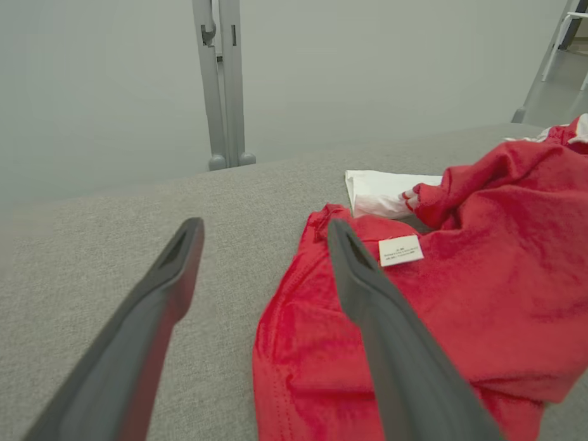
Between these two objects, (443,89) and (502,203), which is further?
(443,89)

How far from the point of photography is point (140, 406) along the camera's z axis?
0.060m

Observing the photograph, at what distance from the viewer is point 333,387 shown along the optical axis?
170mm

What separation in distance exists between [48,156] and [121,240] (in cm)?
44.3

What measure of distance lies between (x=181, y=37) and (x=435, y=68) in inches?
24.23

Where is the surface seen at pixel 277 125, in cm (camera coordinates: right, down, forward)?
(-3.8, -21.9, 70.3)

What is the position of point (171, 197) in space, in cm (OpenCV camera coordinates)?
(-13.6, -2.6, 33.1)

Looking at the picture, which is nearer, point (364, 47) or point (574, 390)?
point (574, 390)

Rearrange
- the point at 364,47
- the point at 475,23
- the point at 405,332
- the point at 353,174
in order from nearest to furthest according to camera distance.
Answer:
the point at 405,332, the point at 353,174, the point at 364,47, the point at 475,23

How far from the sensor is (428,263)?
21.4 centimetres

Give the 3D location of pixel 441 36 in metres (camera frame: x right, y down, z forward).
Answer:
(0.347, -0.434, 0.748)

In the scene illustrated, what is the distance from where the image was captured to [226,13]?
1.747 feet

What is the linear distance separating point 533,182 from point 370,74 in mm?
604

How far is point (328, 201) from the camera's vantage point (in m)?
0.329

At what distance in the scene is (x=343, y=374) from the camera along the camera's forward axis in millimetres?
174

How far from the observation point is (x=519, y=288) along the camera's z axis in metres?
0.198

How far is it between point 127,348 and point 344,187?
1.033 ft

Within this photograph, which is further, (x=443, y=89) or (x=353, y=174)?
(x=443, y=89)

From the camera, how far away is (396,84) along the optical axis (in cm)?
77.3

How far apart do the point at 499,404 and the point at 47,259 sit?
33.6 centimetres

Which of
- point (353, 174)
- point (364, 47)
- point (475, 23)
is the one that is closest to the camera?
point (353, 174)

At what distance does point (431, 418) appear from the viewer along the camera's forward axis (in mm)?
56

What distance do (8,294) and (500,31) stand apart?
110.1 cm
